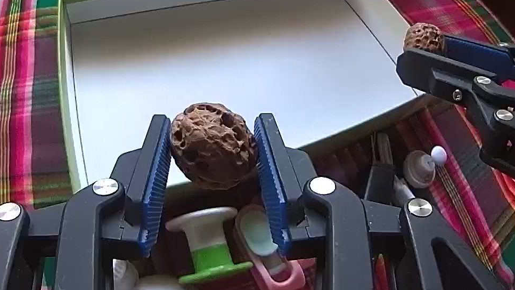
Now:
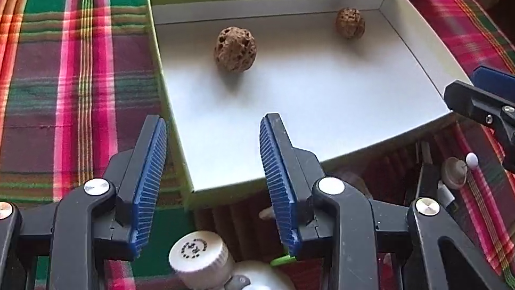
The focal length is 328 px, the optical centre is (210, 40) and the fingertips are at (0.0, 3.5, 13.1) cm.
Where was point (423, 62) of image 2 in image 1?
[381, 39]
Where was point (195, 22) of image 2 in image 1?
[118, 16]
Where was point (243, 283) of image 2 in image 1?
out of view
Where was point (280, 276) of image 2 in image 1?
out of view
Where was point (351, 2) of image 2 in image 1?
out of view
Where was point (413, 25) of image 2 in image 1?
out of view
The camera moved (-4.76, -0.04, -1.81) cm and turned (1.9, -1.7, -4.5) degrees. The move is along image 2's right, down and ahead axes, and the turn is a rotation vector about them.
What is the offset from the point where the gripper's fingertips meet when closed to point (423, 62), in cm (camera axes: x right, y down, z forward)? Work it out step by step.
In image 1: (381, 39)
Lens distortion: too large to triangulate
Depth by eye ~ 25.8 cm
Right of the camera ~ 19.7 cm
Down from the camera ~ 2.0 cm
From the fingertips = (right, down, depth) - fingertips = (19.7, 2.0, 25.8) - (0.0, 3.5, 13.1) = (19.7, -1.5, 12.7) cm
Between the fingers? no
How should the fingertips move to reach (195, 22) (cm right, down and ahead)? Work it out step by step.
In image 1: (118, 16)
Lens distortion: small
Corrected for the turn = (118, 16) rotated by (-1.9, 1.7, 4.5) degrees = (130, 20)
Parallax in x = 130 - 195 = -65 px
Pixels from centre = 130 - 210 = -80 px
Depth = (focal length * move right - pixels from centre * move ahead) / parallax = (328 * (-4.76) - (-80) * (-1.81)) / (-65) = (-1561.28 - 144.8) / (-65) = -1706.08 / (-65) = 26.2 cm
Right of the camera = (x - centre x) * depth / focal length = (195 - 210) * 26.2 / 328 = -1.2 cm
Down from the camera = (y - centre y) * depth / focal length = (22 - 40) * 26.2 / 328 = -1.4 cm
From the fingertips = (right, down, depth) - fingertips = (-1.2, -1.4, 26.2) - (0.0, 3.5, 13.1) = (-1.2, -4.9, 13.1) cm
Between the fingers? no
